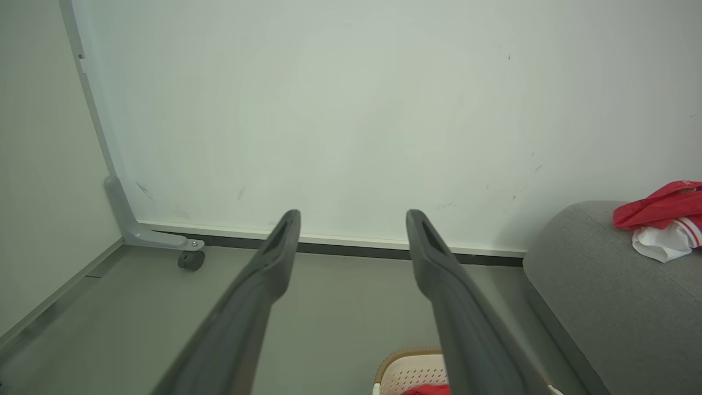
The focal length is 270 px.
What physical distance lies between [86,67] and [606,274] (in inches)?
43.28

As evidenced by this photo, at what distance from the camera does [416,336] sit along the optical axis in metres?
0.620

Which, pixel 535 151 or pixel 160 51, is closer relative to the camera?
pixel 160 51

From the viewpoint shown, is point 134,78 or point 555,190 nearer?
point 134,78

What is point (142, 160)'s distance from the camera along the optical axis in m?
0.633

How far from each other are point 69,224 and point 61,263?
8.0cm

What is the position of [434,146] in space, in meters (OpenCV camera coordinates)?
(0.202, -0.156, 0.652)

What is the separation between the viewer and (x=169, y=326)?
1.819ft

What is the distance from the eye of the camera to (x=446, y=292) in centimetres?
8.0

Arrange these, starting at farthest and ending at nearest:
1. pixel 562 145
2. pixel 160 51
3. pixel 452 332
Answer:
pixel 562 145
pixel 160 51
pixel 452 332

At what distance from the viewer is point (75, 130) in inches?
19.39

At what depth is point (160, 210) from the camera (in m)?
0.707

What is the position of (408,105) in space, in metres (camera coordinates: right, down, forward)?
(0.128, -0.240, 0.601)

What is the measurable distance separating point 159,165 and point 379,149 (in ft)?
1.804

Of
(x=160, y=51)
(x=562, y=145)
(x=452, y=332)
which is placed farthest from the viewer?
(x=562, y=145)

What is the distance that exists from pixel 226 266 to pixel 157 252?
0.663ft

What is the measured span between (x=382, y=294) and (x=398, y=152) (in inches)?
14.79

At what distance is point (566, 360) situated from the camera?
0.593 metres

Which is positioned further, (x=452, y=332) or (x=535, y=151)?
(x=535, y=151)

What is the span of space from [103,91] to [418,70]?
68.9 centimetres

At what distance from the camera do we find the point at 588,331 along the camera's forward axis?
50.3 cm

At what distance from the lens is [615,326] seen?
45.2cm

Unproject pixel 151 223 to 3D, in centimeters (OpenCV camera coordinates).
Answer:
(-56.5, 3.8, 72.1)
